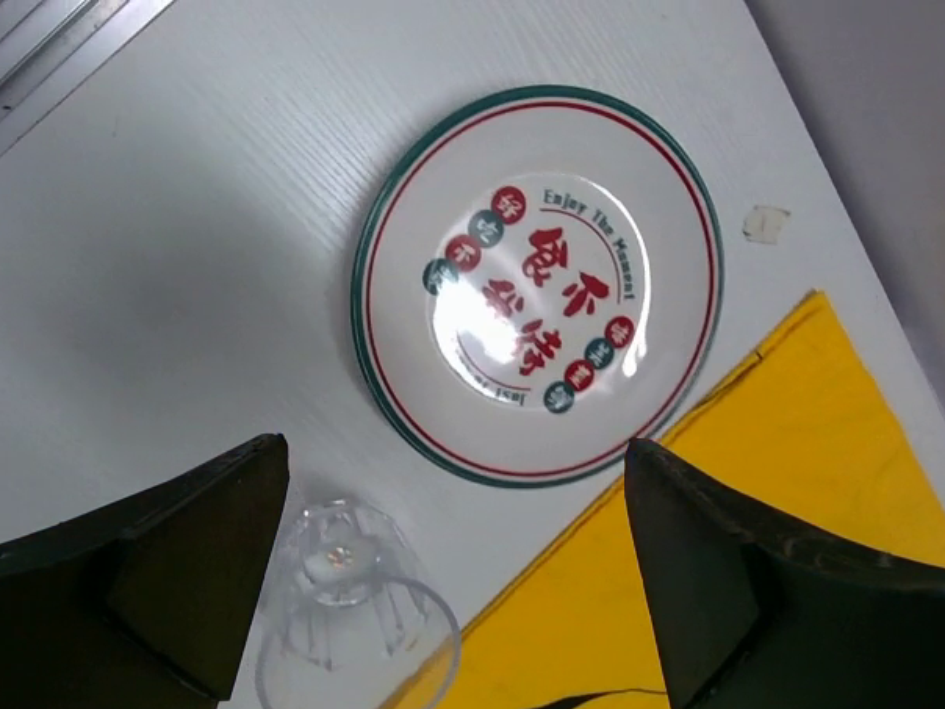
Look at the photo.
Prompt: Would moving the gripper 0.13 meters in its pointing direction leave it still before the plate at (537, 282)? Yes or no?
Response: yes

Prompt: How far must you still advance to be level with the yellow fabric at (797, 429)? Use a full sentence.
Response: The yellow fabric at (797, 429) lies ahead of the gripper tips, along the gripper axis, by 0.150 meters.

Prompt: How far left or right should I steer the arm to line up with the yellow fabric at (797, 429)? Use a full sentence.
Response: With respect to the gripper tips, the lateral displacement of the yellow fabric at (797, 429) is 0.217 meters right.

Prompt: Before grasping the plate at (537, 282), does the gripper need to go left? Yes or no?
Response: no

